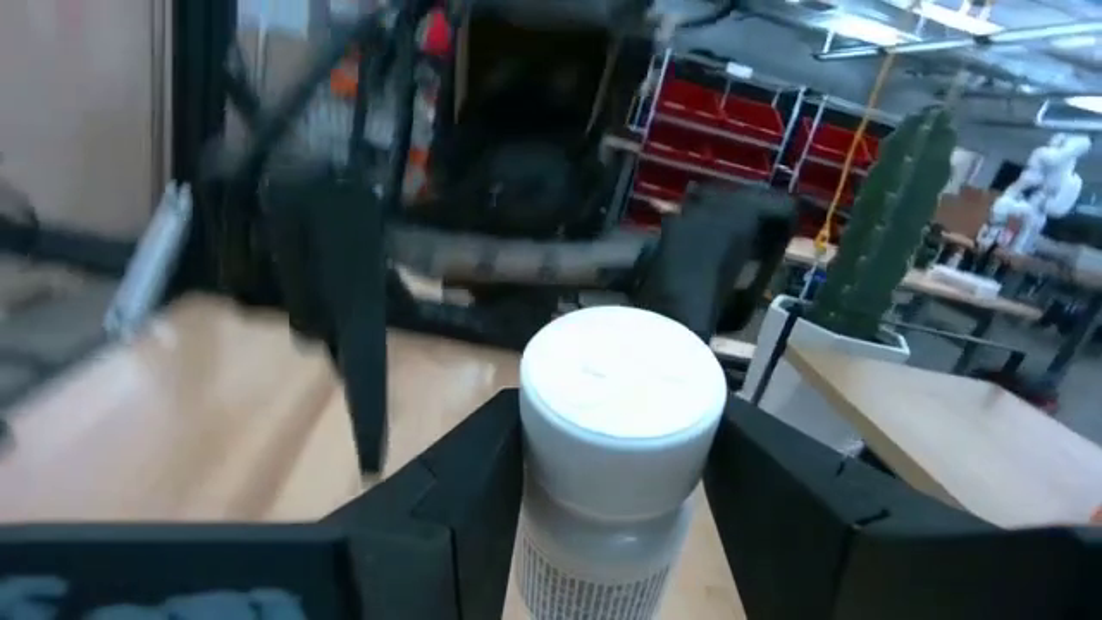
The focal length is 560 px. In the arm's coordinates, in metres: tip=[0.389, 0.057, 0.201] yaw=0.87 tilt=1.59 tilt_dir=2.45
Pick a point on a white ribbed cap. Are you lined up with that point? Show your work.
White ribbed cap: pixel (622, 372)
Spot straight below the gripper: (607, 409)
Error right in the picture ≈ -0.003 m
Error up in the picture ≈ -0.014 m (measured parallel to the ground, though from here the point appears above the landing spot)
Picture right, in the arm's axes = (cos(yaw), sin(yaw)) = (cos(0.87), sin(0.87)) = (0.645, 0.764)
Picture up, in the arm's axes = (-sin(yaw), cos(yaw)) = (-0.764, 0.645)
Move = error right × picture right + error up × picture up = -0.003 × (0.645, 0.764) + (-0.014) × (-0.764, 0.645) = (0.009, -0.011) m
Target = tip + move = (0.389, 0.057) + (0.009, -0.011) = (0.398, 0.046) m
Distance to move = √(0.009² + (-0.011)²) = 0.014 m
Lined up (within 0.02 m)? 0.014 < 0.02, so yes
